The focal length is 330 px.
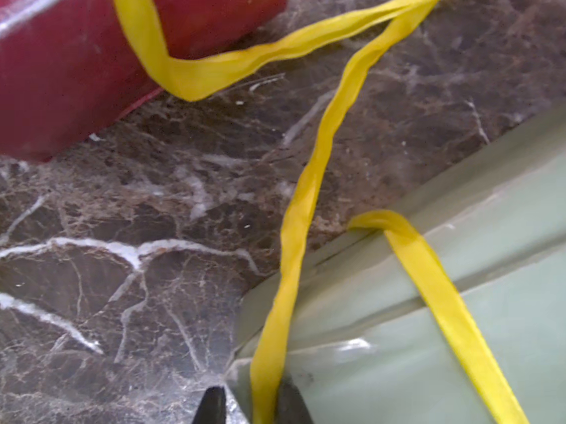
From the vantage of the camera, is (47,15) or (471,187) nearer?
(47,15)

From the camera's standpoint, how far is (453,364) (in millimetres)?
97

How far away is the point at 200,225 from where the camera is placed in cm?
15.8

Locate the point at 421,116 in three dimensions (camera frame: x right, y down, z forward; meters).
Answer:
(0.064, -0.042, 0.167)

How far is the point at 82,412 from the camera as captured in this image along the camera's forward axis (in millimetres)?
153

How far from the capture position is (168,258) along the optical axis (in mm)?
157

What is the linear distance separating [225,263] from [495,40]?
0.161m

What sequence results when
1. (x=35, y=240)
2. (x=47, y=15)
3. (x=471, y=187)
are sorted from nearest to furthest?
(x=47, y=15) < (x=471, y=187) < (x=35, y=240)

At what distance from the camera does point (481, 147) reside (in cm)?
16.9

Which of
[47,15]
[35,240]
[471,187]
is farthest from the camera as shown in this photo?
[35,240]

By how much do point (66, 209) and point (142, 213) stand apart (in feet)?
0.124

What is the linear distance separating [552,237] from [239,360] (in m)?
0.093

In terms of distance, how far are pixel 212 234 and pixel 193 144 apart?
0.137 feet

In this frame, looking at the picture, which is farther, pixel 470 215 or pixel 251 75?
pixel 251 75

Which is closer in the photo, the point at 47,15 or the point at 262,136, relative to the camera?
the point at 47,15

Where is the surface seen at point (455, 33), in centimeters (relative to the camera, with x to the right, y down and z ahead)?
(8.0, -7.9, 16.8)

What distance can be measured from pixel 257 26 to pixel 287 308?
0.395 ft

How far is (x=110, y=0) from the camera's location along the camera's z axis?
0.296 feet

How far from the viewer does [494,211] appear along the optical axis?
10.1 cm

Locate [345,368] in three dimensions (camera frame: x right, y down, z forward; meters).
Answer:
(0.017, 0.041, 0.095)

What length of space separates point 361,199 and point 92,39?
124 millimetres

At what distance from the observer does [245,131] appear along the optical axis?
16.0 centimetres

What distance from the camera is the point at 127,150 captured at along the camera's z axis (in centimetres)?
15.5
